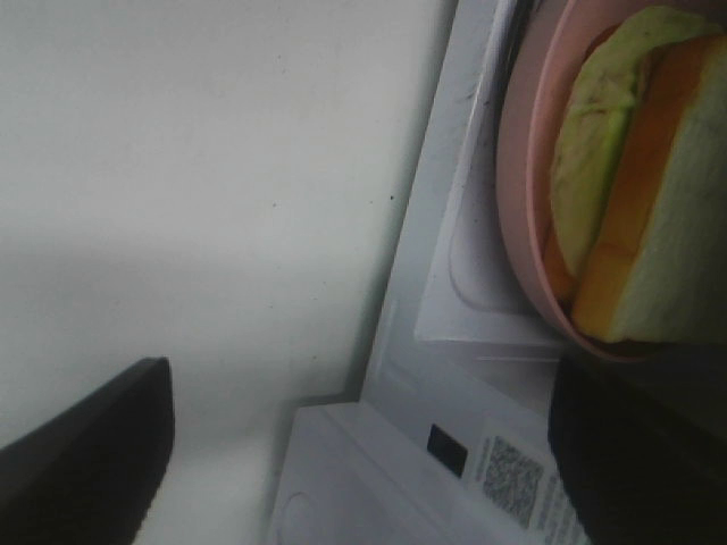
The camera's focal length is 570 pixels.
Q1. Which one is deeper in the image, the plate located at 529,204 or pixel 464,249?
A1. pixel 464,249

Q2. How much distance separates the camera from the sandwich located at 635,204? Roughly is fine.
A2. 9 in

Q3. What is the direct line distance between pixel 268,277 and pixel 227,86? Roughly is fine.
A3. 3 in

